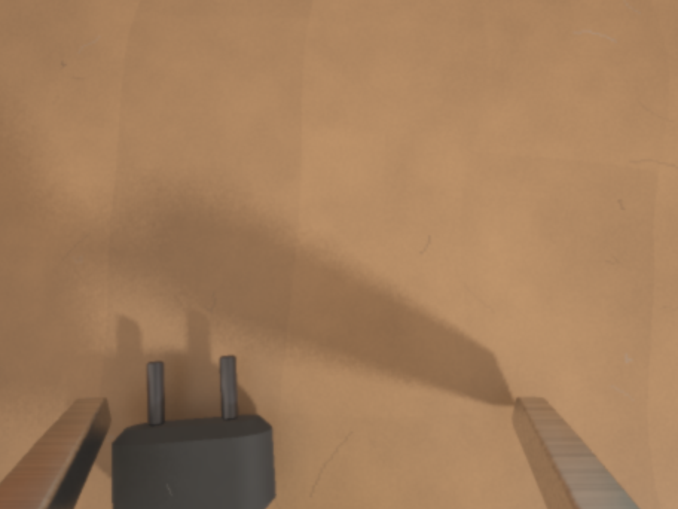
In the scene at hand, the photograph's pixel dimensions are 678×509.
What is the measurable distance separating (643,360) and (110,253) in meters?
0.151

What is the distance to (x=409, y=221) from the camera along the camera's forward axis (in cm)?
15.2

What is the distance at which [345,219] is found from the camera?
153 millimetres

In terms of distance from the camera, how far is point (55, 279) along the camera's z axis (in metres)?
0.152

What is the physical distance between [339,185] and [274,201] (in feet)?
0.064

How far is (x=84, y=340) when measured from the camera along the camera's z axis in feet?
0.490

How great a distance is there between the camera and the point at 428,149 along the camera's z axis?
15.5 centimetres

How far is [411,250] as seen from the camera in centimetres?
15.1

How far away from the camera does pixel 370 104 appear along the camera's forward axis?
15.7cm

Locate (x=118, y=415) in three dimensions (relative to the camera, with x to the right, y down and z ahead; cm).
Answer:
(-6.0, 4.4, 14.6)

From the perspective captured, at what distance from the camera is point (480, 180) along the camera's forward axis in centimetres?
15.3

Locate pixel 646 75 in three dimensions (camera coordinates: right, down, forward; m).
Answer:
(0.091, -0.053, 0.156)

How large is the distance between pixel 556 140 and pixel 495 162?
1.9 cm
